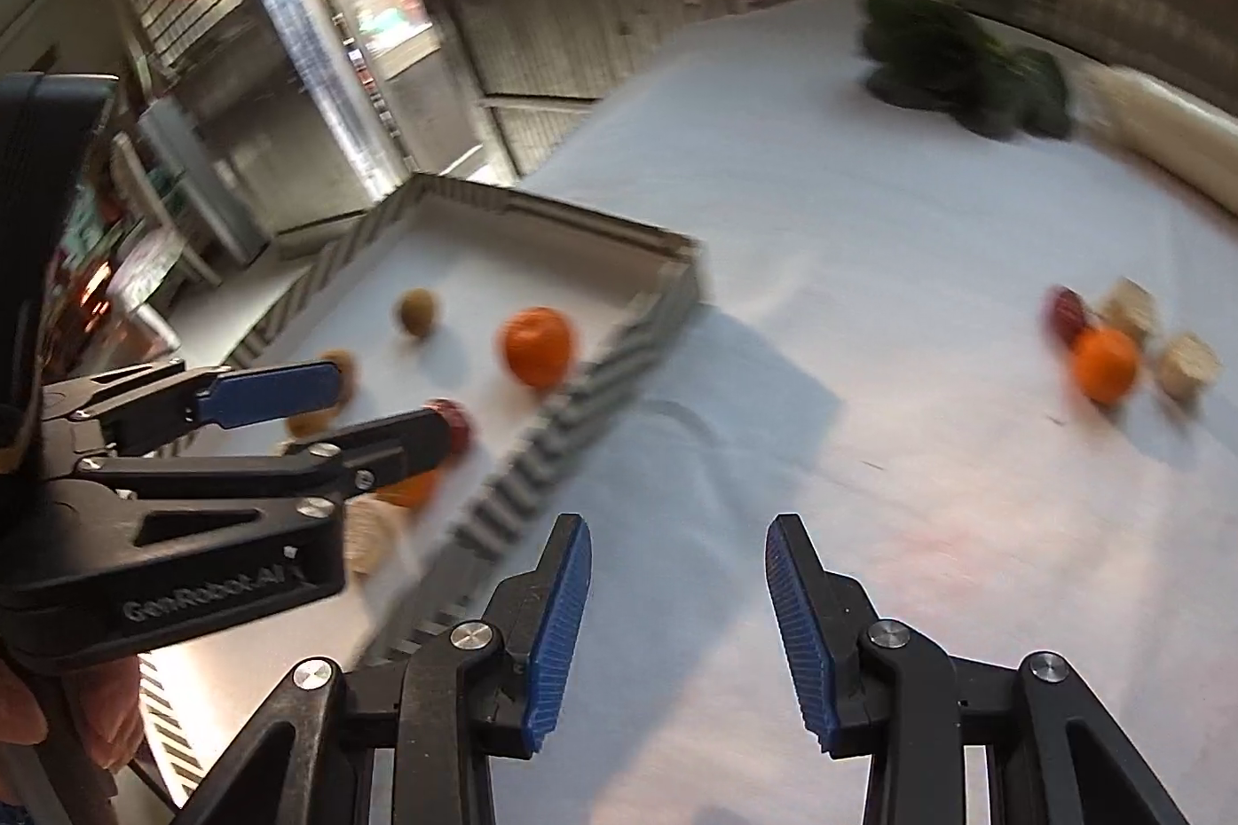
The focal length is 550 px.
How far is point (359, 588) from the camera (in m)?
0.195
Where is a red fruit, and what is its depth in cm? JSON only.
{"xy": [1066, 313], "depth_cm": 19.3}
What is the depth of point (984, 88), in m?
0.288
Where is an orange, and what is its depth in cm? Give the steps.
Position in the image: (533, 341)
Edges: (536, 307), (536, 388)
Span in the image = 388 - 307 = 81 px
Actual span ≈ 3.4 cm
Distance = focal length × actual span / span in the image = 550 × 3.4 / 81 = 23.1 cm
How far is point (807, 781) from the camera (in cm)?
13.4
